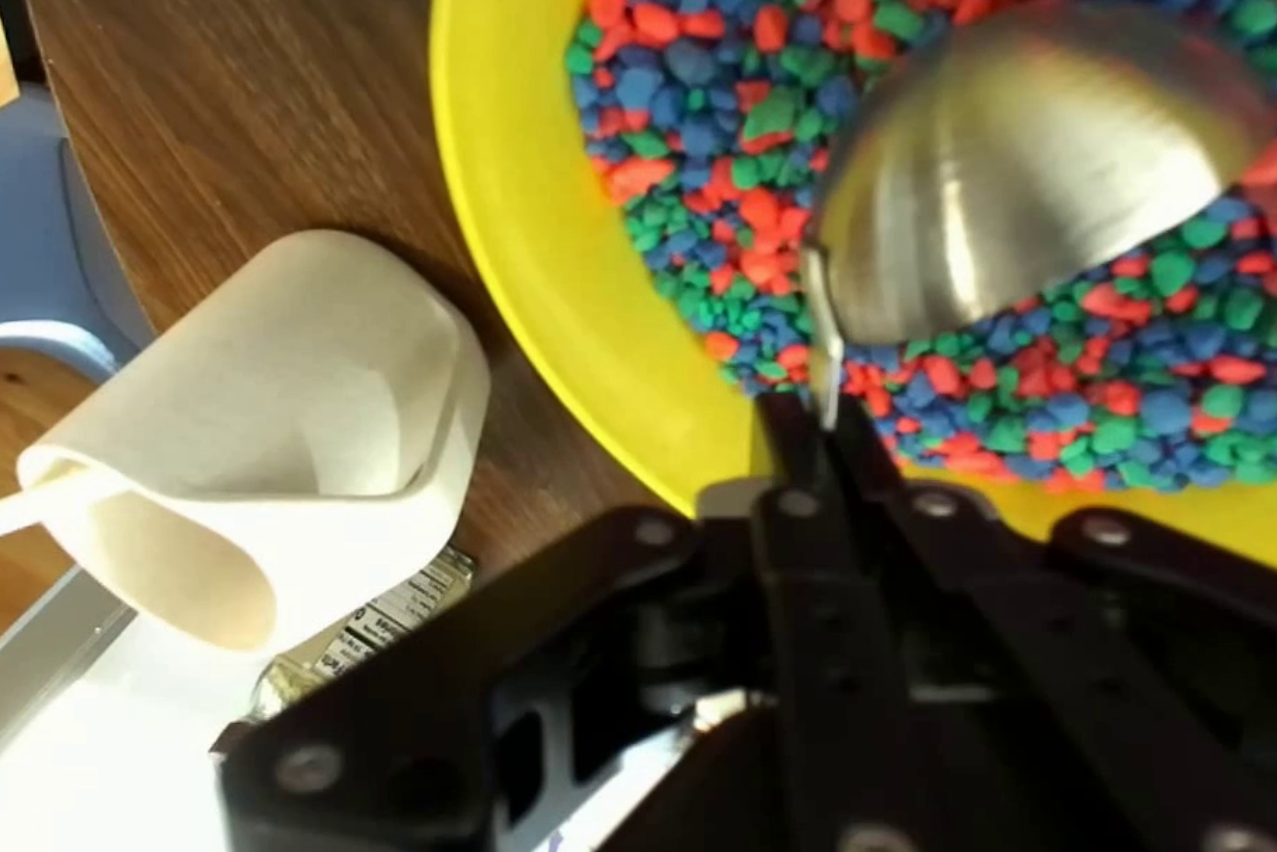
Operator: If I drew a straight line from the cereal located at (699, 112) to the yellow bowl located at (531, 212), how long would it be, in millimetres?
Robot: I get 36 mm.
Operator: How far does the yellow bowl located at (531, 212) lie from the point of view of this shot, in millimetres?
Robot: Roughly 191 mm from the viewpoint.
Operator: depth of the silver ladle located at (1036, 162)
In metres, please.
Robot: The depth is 0.126 m.
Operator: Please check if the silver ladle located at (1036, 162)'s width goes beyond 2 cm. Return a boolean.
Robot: true
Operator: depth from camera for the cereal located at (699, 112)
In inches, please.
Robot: It's about 7.2 in away.
